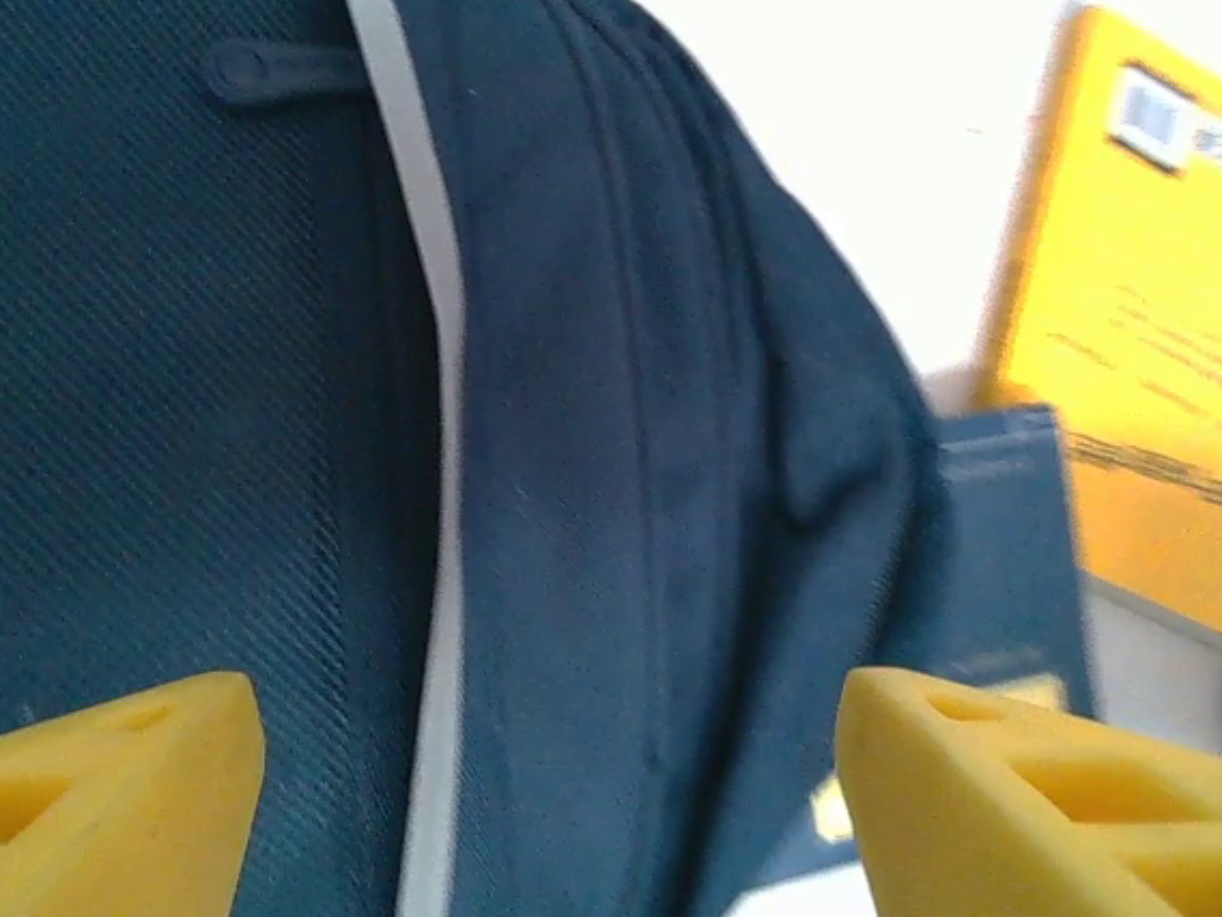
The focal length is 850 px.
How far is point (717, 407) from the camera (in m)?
0.184
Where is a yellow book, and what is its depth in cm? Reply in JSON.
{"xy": [1109, 319], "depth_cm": 30.1}
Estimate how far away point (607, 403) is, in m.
0.172
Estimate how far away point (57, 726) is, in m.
0.078
